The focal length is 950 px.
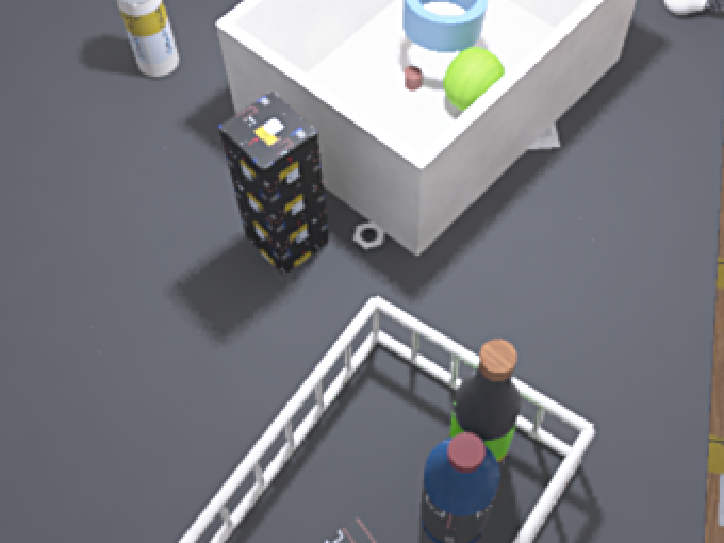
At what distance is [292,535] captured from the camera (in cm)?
94.1

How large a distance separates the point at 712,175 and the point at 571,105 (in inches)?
7.57

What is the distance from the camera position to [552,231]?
1.113 metres

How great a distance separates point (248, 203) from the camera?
40.43 inches

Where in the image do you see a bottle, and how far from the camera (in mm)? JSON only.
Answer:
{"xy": [488, 401], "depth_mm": 821}

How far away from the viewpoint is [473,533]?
2.938 feet

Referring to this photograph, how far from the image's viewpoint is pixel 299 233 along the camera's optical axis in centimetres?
104.9

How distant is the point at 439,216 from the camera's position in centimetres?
107.8

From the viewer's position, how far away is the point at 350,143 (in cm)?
102.9

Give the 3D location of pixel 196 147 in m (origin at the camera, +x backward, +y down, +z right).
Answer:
(-1.189, -0.154, -0.205)

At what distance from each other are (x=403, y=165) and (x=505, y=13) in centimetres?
41.9

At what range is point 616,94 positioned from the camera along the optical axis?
3.984 ft

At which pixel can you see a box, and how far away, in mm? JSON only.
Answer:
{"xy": [277, 182], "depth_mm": 949}

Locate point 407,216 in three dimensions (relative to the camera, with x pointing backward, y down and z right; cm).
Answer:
(-104.8, -6.1, 5.1)

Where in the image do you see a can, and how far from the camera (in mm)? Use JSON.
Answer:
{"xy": [147, 24], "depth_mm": 1167}

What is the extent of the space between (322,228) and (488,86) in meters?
0.269
